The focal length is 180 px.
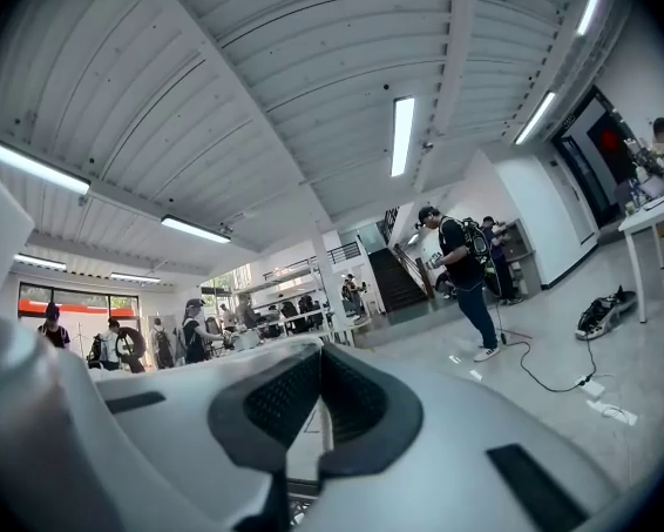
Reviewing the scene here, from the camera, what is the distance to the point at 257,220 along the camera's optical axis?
120.75 inches

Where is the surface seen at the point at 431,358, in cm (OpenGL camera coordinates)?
(134.8, -126.8, -211.0)

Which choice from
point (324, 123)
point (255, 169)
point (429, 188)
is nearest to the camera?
point (324, 123)

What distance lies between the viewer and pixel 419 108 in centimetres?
160.9

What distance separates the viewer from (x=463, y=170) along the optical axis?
10.439 ft

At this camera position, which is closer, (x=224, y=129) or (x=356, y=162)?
(x=224, y=129)

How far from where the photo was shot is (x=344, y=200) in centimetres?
335.0

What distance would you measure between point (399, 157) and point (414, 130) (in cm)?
63.0

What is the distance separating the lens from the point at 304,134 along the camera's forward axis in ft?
5.60

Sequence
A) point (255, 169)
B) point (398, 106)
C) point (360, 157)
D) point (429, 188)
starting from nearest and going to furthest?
point (398, 106)
point (255, 169)
point (360, 157)
point (429, 188)

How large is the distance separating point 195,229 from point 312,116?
2.11m

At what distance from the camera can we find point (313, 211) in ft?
11.23

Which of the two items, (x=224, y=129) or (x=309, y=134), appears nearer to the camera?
(x=224, y=129)

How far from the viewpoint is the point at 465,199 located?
139.62 inches

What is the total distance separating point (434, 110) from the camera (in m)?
1.65

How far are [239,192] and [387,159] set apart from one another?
7.629ft

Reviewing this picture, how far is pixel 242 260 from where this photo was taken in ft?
13.58

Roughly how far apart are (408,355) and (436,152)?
3236mm

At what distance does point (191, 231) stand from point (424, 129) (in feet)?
11.97

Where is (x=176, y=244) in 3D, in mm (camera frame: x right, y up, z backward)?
(-3090, 385, -2796)

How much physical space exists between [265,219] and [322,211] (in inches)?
42.30

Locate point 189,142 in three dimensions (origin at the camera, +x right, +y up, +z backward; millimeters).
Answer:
(-1452, 1248, -1248)

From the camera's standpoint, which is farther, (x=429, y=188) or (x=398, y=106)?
(x=429, y=188)
